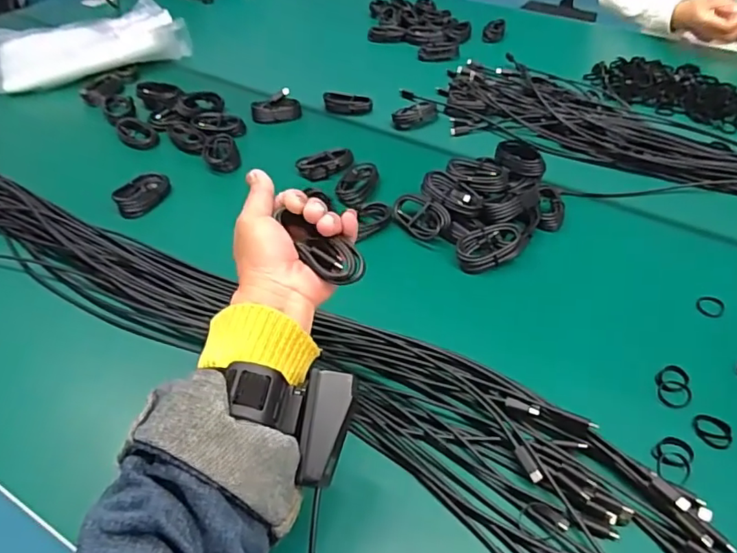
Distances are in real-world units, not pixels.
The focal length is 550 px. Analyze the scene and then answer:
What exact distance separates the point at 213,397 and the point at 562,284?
1.358 ft

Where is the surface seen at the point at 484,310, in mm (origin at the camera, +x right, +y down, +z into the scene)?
(123, 36, 570)

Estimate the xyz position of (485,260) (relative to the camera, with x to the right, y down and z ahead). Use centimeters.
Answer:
(12.6, -1.8, 57.9)

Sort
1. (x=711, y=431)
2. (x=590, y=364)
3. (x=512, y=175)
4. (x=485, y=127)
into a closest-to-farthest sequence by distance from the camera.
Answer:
(x=711, y=431), (x=590, y=364), (x=512, y=175), (x=485, y=127)

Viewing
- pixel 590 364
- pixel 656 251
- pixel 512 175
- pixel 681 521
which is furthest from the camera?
pixel 512 175

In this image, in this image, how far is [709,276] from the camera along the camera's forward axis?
0.572m

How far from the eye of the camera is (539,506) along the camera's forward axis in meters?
0.395

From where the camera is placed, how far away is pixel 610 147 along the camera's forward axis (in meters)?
0.738

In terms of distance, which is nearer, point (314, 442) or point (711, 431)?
point (314, 442)

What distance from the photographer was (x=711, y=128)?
813 mm

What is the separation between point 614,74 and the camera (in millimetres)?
933

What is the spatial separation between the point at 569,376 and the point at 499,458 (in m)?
0.129

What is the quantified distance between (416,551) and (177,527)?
0.185 m

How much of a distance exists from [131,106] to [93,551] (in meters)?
0.760

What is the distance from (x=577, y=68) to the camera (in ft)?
3.314

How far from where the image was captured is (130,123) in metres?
0.830

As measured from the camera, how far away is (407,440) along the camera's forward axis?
0.435 m

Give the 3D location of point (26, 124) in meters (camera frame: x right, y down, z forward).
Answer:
(-0.518, -0.230, 0.850)

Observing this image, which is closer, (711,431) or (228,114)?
(711,431)

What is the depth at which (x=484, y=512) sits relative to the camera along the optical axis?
39.5cm

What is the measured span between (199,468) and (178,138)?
0.627m

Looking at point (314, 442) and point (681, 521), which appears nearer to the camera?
point (314, 442)

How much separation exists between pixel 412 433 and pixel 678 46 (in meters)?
1.171
